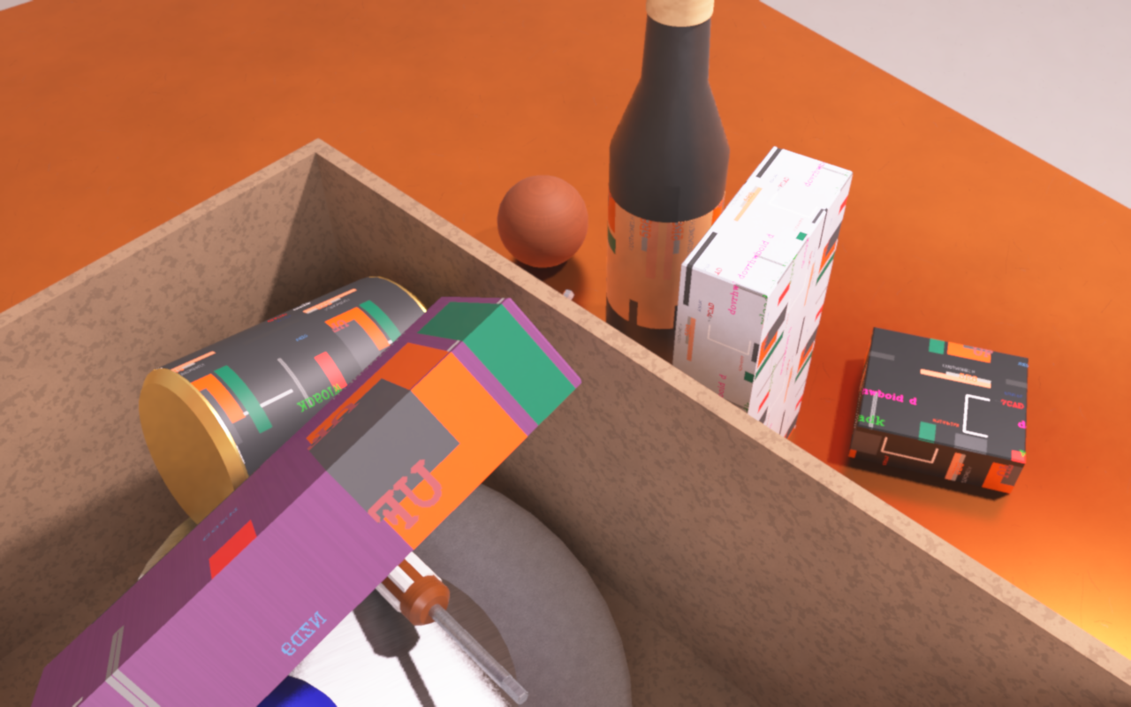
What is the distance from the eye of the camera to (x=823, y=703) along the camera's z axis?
17.33 inches

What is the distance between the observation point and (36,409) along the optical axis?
0.45 meters

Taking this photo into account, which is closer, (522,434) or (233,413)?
(522,434)

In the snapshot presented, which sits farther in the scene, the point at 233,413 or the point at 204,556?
the point at 233,413

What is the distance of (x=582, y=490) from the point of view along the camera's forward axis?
0.49 m

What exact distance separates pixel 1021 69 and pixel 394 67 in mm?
1578

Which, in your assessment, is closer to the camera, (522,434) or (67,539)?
(522,434)

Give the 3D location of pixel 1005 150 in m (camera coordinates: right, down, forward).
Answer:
(0.310, -0.143, 0.763)

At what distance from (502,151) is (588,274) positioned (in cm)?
14.2

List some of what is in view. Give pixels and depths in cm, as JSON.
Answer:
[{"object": "bottle", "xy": [664, 174], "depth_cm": 51.7}, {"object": "box", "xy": [942, 410], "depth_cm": 56.6}]

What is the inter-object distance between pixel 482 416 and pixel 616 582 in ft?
0.73

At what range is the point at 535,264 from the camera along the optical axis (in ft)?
2.19

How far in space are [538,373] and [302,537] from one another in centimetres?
8.3

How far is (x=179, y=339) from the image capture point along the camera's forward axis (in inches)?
19.05

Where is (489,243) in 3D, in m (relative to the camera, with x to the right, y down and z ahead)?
(-0.049, -0.071, 0.702)

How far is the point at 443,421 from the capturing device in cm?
31.5

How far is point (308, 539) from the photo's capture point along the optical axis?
0.30 metres

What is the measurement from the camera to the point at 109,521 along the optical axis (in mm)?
508
